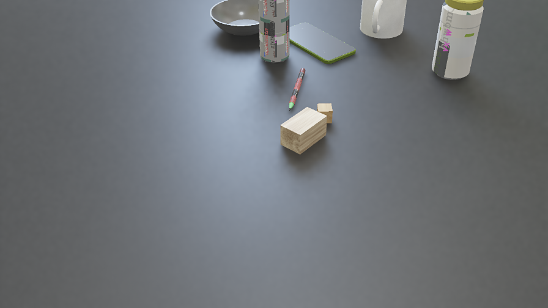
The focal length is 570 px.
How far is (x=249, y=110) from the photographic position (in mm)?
897

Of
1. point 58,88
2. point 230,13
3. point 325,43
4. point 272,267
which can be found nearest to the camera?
point 272,267

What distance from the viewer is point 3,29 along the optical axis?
1.141 m

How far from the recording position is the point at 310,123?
80.8 centimetres

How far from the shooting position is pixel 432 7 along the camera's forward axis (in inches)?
47.01

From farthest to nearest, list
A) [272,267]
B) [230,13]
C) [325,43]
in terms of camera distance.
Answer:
1. [230,13]
2. [325,43]
3. [272,267]

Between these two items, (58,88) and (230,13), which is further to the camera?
(230,13)

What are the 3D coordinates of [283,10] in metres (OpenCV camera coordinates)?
(0.016, -0.240, 0.955)

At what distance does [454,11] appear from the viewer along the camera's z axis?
0.889 meters

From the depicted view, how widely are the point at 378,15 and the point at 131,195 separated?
583 mm

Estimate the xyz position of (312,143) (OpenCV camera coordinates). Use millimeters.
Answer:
(55, -15, 822)

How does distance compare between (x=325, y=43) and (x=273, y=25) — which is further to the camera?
(x=325, y=43)

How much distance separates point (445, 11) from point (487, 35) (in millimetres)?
230

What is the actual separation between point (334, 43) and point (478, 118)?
30.9 cm

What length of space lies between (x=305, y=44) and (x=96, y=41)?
0.401 metres

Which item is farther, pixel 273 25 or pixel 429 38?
pixel 429 38

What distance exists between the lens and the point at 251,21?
1143mm

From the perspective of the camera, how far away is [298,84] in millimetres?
942

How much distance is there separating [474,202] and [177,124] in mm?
441

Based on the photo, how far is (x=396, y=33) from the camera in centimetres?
108.6

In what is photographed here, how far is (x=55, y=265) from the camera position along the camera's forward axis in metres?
0.653

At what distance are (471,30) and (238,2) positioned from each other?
47.4 cm

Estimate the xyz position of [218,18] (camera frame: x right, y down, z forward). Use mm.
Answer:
(-110, -267, 1123)
